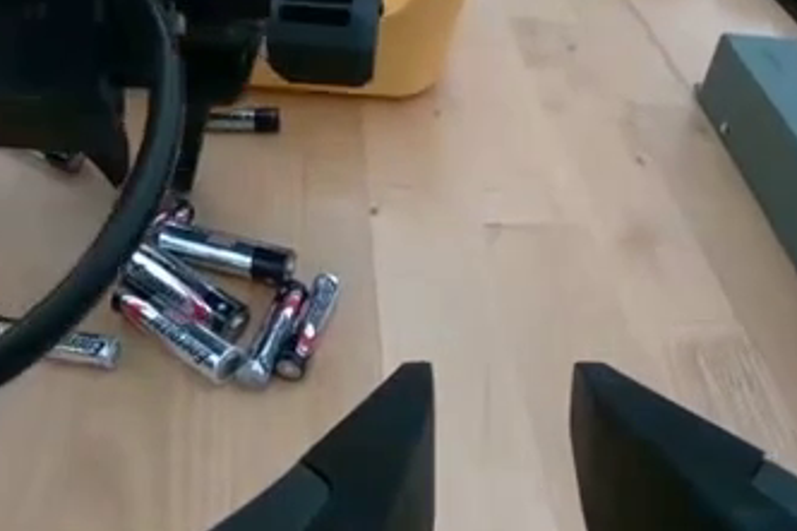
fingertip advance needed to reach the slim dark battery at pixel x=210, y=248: 168 millimetres
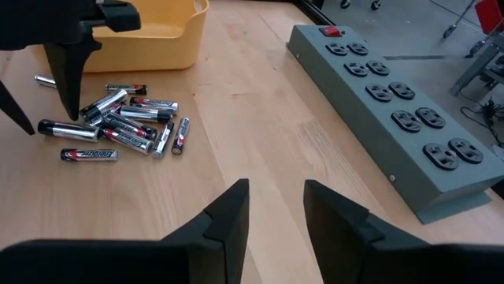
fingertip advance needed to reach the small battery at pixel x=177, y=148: 126 millimetres
